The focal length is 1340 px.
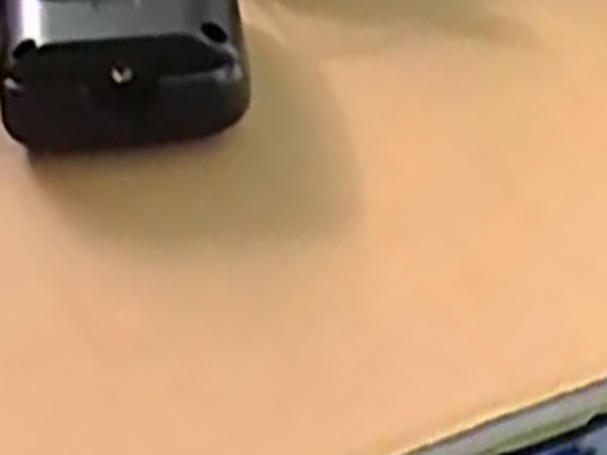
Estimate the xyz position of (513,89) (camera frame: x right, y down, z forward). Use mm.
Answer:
(57, -37, 374)

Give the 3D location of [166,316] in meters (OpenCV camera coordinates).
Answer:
(-0.032, 0.021, 0.317)

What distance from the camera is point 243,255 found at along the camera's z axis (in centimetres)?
33.0

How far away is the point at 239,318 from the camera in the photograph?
316 mm

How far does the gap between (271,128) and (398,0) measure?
71 mm

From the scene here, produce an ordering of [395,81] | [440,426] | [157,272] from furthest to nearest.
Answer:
[395,81] > [157,272] > [440,426]

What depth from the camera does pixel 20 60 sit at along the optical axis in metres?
0.339

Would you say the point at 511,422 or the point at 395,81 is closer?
the point at 511,422

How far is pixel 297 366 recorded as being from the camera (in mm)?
300

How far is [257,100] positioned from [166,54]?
0.098ft

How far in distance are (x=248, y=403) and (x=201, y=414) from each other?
0.037ft

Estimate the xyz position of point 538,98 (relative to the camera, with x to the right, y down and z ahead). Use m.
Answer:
(0.063, -0.035, 0.373)

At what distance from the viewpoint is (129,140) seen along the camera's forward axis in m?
0.348

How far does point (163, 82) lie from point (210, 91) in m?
0.013

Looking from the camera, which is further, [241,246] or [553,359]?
[241,246]

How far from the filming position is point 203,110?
13.65 inches

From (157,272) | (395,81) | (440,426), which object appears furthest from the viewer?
(395,81)

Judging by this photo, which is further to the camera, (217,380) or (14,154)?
(14,154)

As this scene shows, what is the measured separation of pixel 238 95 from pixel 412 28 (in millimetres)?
68

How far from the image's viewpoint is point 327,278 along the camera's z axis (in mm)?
321

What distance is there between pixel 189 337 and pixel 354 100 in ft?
0.294

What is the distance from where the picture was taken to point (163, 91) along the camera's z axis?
1.131 feet

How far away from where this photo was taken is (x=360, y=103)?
0.366 m
